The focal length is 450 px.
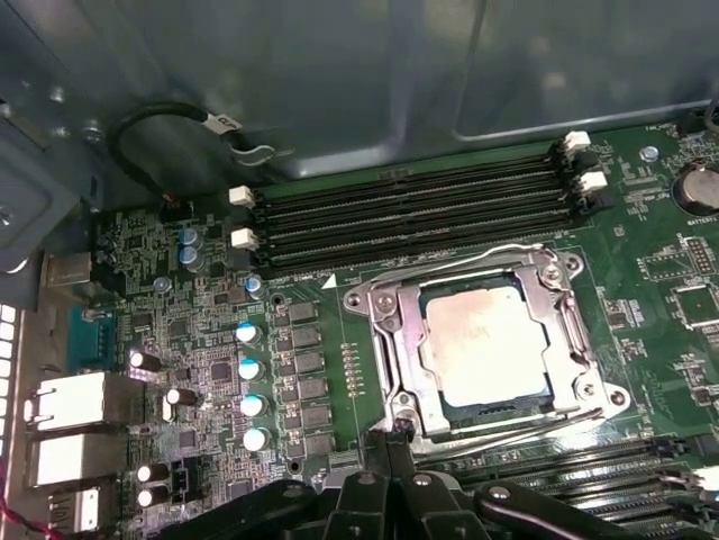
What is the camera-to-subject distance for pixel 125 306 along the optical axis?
0.638 ft

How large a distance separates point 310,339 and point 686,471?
5.54 inches

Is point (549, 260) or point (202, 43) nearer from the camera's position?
point (202, 43)

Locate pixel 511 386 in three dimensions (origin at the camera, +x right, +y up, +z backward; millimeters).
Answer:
(58, -42, -168)

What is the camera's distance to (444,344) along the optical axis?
0.17 meters

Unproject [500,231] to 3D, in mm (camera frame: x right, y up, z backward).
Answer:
(62, 20, -195)

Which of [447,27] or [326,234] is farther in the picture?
[326,234]

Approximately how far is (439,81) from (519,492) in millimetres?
141

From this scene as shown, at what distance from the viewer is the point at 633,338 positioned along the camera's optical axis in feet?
0.59

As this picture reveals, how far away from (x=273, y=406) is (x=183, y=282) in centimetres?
6.8

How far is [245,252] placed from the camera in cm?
18.1

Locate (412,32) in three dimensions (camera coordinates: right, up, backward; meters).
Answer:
(0.018, 0.081, -0.147)

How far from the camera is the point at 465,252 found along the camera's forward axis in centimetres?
19.3

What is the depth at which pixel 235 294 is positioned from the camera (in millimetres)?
192

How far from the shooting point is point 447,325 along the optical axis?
17.7 cm

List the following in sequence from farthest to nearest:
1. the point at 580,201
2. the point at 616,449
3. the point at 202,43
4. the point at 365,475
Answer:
the point at 580,201
the point at 616,449
the point at 202,43
the point at 365,475

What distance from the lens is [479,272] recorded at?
186 millimetres

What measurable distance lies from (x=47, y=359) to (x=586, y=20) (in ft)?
0.75

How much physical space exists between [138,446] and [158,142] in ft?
0.39

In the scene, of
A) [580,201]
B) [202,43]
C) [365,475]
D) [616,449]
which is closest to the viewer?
[365,475]

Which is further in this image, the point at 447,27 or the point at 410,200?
the point at 410,200

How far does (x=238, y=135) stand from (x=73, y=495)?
0.482 feet

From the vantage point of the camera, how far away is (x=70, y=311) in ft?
0.59
